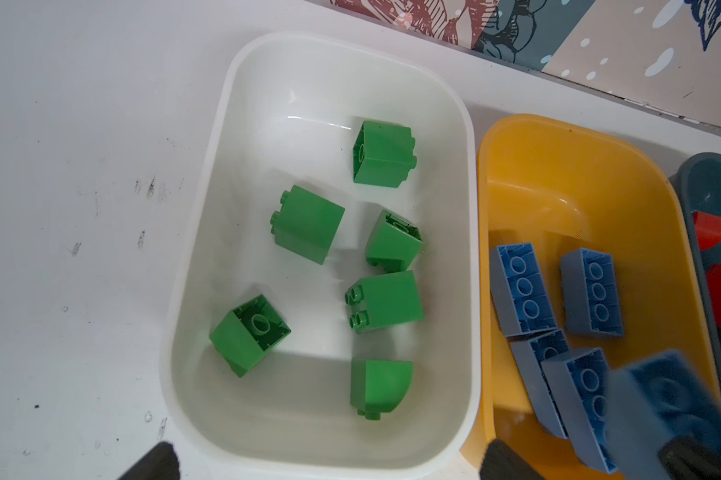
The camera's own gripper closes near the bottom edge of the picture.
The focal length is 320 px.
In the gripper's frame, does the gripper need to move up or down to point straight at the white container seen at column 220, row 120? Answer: up
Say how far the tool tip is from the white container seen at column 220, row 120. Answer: 17.0 centimeters
